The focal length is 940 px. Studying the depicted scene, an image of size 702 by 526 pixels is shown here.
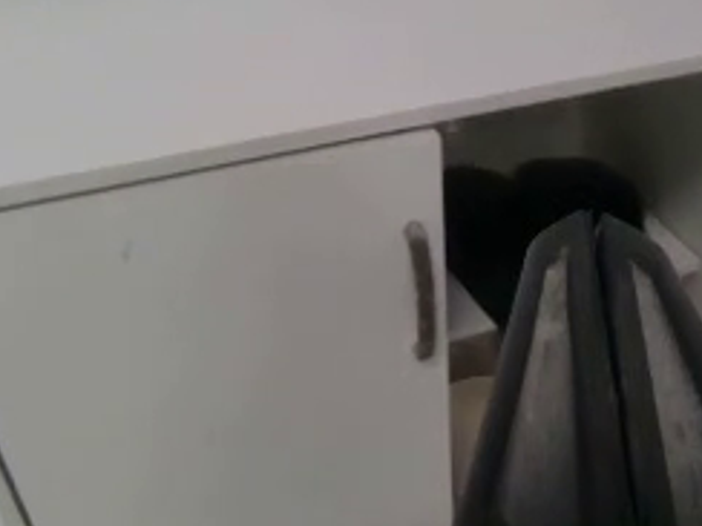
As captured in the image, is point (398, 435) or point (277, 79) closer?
point (277, 79)

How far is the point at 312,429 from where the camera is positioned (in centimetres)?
48.0

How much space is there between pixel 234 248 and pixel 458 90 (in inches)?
4.60

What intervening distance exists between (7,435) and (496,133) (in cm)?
44.7

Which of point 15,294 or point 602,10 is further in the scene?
point 602,10

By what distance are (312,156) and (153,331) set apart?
0.100m

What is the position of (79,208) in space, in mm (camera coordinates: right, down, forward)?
(-100, -20, 377)

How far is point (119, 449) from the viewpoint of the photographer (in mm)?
443

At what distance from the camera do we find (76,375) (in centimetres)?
41.4

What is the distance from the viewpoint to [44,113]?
1.308 feet

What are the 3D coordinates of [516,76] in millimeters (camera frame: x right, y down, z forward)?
(75, -85, 421)

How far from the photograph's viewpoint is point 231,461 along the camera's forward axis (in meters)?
0.471

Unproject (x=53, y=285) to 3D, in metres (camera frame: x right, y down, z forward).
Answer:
(-0.113, 0.009, 0.390)

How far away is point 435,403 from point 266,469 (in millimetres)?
93

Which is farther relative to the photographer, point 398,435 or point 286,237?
point 398,435

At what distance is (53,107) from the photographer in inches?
15.78

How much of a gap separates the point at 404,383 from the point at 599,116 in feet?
1.107

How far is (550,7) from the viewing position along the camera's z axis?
48.7 centimetres

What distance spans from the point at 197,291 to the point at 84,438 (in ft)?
0.278

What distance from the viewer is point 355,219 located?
1.381 feet

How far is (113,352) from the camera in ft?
1.362
